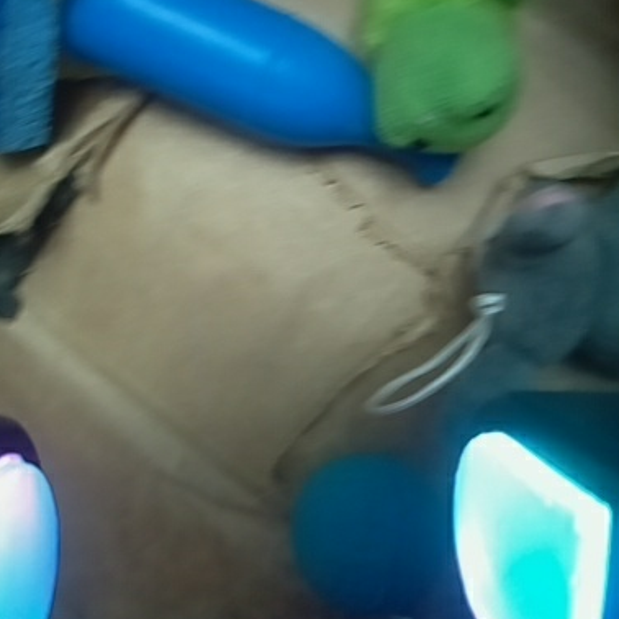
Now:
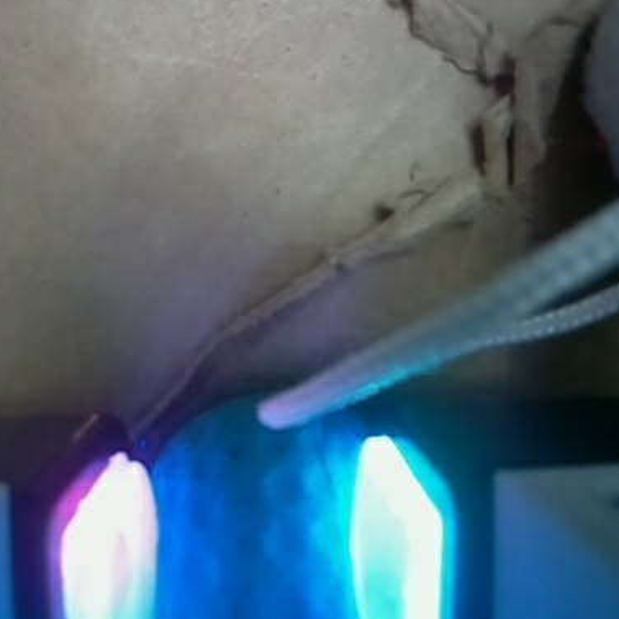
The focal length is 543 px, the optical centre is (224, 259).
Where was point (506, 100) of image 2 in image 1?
[438, 280]
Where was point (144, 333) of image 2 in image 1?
[296, 382]
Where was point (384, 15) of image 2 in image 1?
[383, 251]
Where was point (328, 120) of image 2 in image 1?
[365, 293]
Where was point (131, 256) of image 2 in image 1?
[290, 351]
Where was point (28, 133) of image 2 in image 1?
[247, 305]
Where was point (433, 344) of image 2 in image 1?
[419, 382]
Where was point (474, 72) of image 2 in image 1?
[423, 270]
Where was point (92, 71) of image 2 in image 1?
[271, 280]
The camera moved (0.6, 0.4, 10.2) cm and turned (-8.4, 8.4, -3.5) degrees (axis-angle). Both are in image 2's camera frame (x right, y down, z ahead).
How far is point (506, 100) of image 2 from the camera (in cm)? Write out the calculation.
Match in image 1: (438, 280)
Lens distortion: too large to triangulate
Depth ~ 6.2 cm
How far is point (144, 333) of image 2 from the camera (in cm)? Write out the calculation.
Match in image 1: (296, 382)
Lens distortion: small
With the camera's turn undone = (296, 382) rotated by (8.4, -8.4, 3.5) degrees = (210, 301)
Parallax in x = 210 - 144 = 66 px
Pixels from centre = 210 - 224 = -14 px
Depth = (focal length * move right - pixels from centre * move ahead) / parallax = (543 * 0.6 - (-14) * 10.2) / 66 = (325.8 - (-142.8)) / 66 = 468.6 / 66 = 7.1 cm
